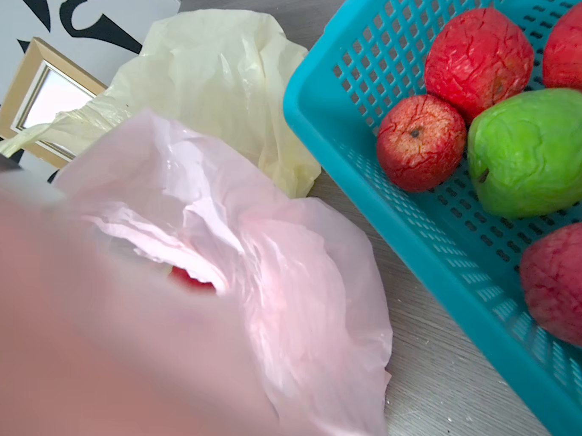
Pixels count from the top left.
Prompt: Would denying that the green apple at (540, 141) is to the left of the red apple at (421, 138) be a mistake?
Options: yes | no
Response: no

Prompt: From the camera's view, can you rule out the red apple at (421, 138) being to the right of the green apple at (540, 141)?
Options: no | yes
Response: yes

